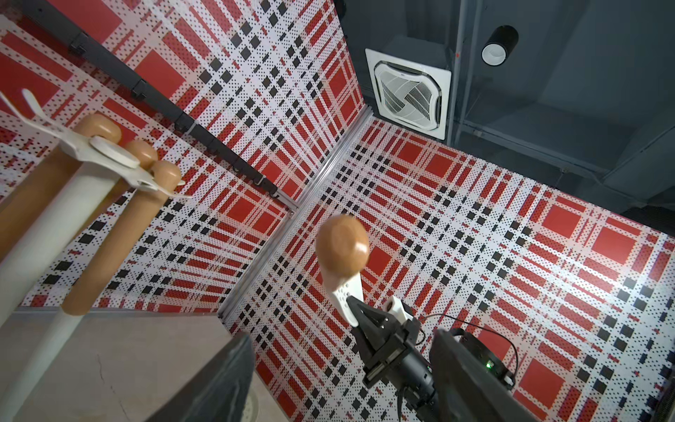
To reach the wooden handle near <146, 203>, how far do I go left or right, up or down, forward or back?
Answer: left by 149 mm / up by 10 mm / forward by 101 mm
